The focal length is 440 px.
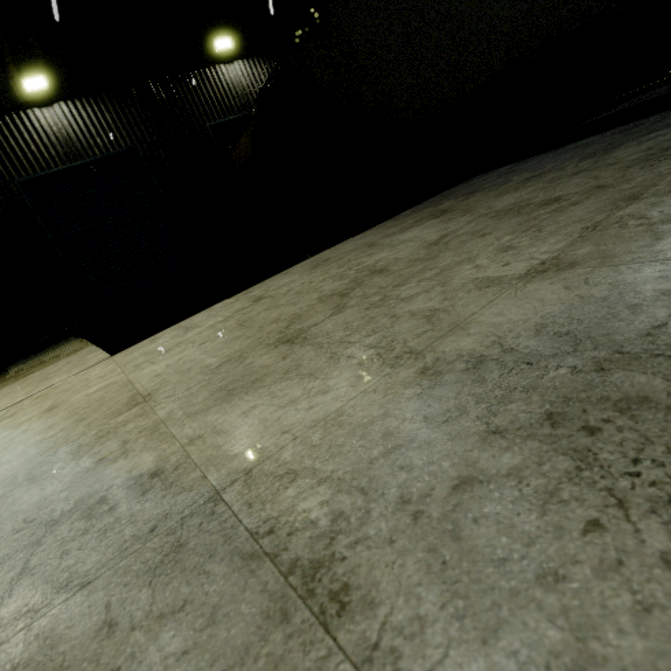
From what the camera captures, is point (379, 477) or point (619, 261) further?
point (619, 261)

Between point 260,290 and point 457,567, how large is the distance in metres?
3.94

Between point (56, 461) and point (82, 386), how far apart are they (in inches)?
67.2

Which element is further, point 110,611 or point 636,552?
point 110,611

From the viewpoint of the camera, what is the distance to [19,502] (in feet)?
4.94

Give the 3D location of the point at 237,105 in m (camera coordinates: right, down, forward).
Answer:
(-2.86, -6.68, 13.36)

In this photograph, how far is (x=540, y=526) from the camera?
0.57m

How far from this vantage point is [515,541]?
1.84 feet

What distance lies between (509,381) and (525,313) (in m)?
0.38

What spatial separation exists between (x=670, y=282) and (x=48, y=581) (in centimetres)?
160

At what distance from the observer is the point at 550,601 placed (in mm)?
470

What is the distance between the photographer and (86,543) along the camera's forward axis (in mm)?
1044

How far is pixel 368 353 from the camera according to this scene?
1461 millimetres

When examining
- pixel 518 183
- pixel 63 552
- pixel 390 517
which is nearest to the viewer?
pixel 390 517

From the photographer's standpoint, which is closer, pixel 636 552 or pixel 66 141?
pixel 636 552

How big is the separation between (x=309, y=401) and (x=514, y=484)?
727 mm

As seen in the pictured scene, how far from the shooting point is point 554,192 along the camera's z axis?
281 centimetres

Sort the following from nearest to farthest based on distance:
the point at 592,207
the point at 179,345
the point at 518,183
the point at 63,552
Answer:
1. the point at 63,552
2. the point at 592,207
3. the point at 179,345
4. the point at 518,183

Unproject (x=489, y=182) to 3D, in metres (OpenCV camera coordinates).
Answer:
(1.74, -1.70, 4.96)

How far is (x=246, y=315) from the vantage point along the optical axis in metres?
3.26

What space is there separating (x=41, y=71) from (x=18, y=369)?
7.64 m

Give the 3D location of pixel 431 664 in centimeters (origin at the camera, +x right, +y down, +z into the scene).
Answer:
(11, 37, 46)

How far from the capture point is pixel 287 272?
4815mm
